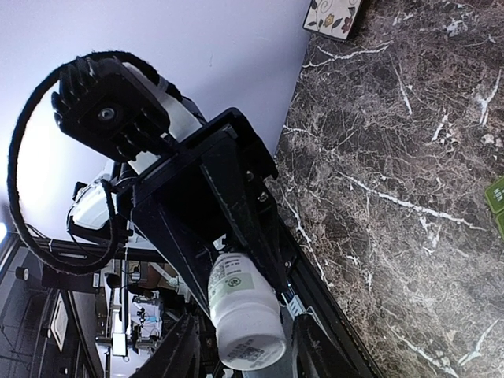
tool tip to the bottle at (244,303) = 0.010 meters
